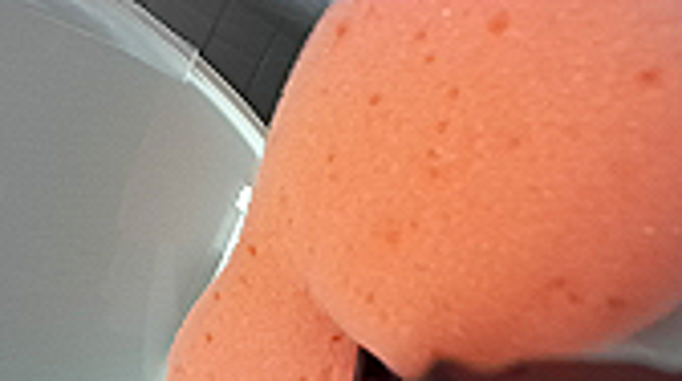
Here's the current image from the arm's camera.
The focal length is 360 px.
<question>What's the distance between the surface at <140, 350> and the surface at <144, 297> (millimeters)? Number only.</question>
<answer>43</answer>
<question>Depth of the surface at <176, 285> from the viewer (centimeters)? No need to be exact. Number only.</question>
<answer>26</answer>
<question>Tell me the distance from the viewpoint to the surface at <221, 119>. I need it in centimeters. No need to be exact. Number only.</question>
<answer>24</answer>
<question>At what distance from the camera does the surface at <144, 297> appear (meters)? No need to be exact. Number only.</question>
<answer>0.25</answer>
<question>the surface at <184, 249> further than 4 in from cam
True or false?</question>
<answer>true</answer>
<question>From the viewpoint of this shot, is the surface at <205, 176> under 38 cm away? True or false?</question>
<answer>true</answer>
